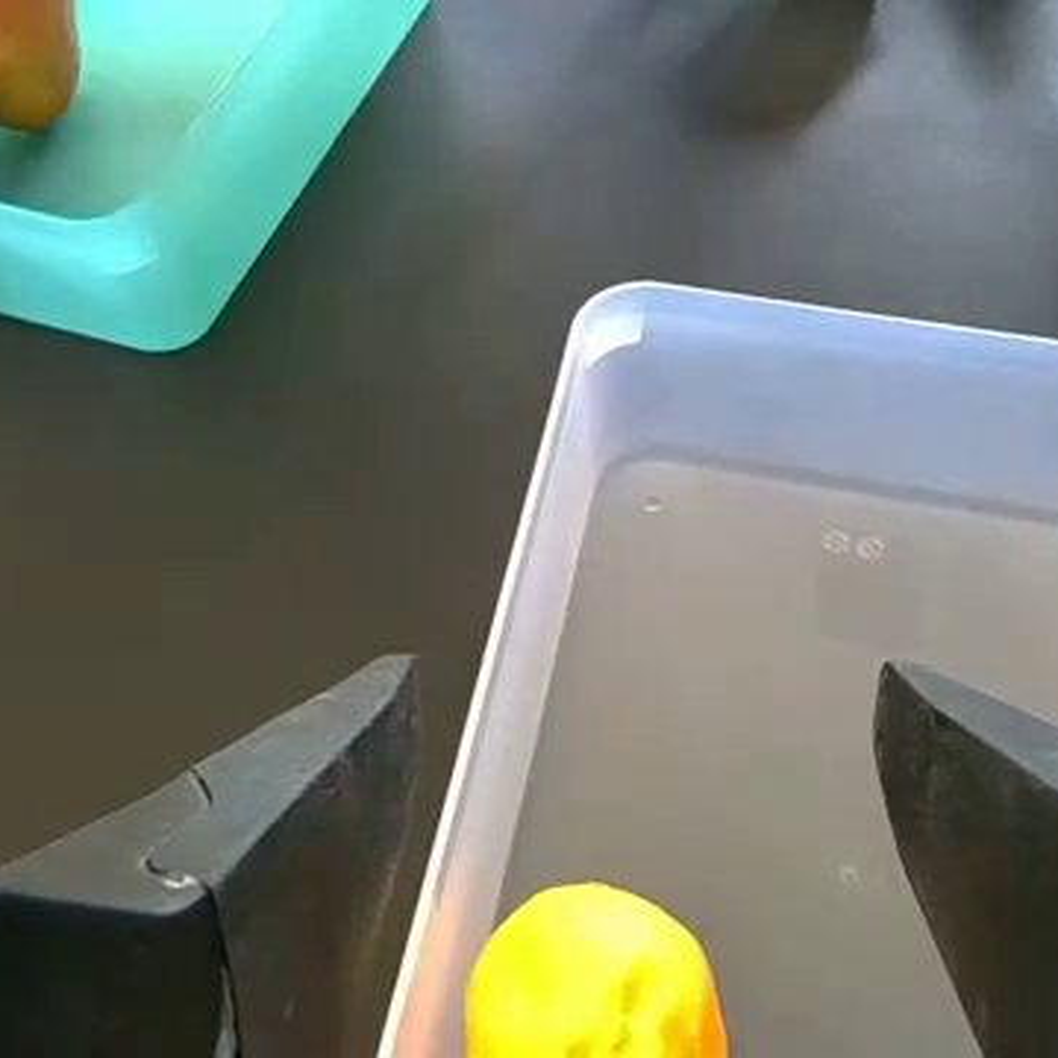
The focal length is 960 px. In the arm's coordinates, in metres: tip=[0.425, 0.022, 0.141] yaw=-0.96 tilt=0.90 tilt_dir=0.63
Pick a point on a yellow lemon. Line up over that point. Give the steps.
Yellow lemon: pixel (598, 985)
Spot straight below the gripper: (610, 896)
Gap right in the picture ≈ -0.003 m
Gap up in the picture ≈ -0.019 m
Picture right, in the arm's axes = (cos(yaw), sin(yaw)) = (cos(-0.96), sin(-0.96)) = (0.574, -0.819)
Picture up, in the arm's axes = (-sin(yaw), cos(yaw)) = (0.819, 0.574)
Move = gap right × picture right + gap up × picture up = -0.003 × (0.574, -0.819) + (-0.019) × (0.819, 0.574) = (-0.017, -0.008) m
Goal = tip + move = (0.425, 0.022) + (-0.017, -0.008) = (0.408, 0.014) m
Distance to move = √((-0.017)² + (-0.008)²) = 0.019 m
Lined up before moving (within 0.02 m)? 0.019 < 0.02, so yes
